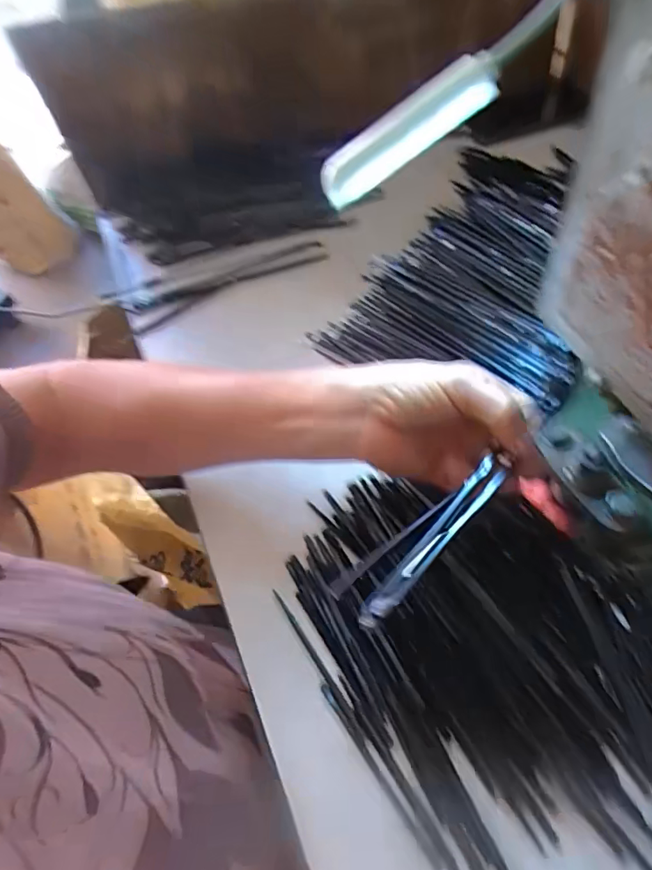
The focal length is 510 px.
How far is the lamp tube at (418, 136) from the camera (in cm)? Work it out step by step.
Endpoints: (323, 192), (493, 66)
Physical span: about 9.5 cm
Span in the image = sqrt((493 - 323)^2 + (192 - 66)^2) = 212 px
Depth = focal length * physical span / span in the image = 510 * 9.5 / 212 = 22.9 cm
